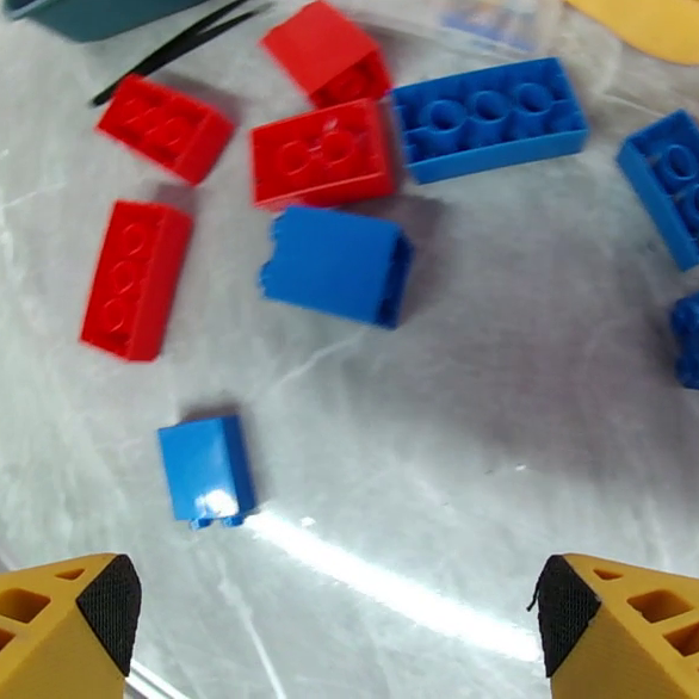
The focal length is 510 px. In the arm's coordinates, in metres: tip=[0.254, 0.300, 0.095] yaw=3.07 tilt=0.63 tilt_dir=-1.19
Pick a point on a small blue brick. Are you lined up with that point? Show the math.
Small blue brick: at (206, 469)
Where the gripper would land, going straight down: (415, 495)
Gap right in the picture ≈ -0.076 m
Gap up in the picture ≈ 0.009 m
Picture right, in the arm's axes = (cos(yaw), sin(yaw)) = (cos(3.07), sin(3.07)) = (-0.997, 0.072)
Picture up, in the arm's axes = (-sin(yaw), cos(yaw)) = (-0.072, -0.997)
Move = gap right · picture right + gap up · picture up = -0.076 · (-0.997, 0.072) + 0.009 · (-0.072, -0.997) = (0.075, -0.014) m
New position = tip + move = (0.254, 0.300) + (0.075, -0.014) = (0.329, 0.286) m
Distance to move = √(0.075² + (-0.014)²) = 0.076 m
Lined up (within 0.02 m)? 0.076 ≥ 0.02, so no
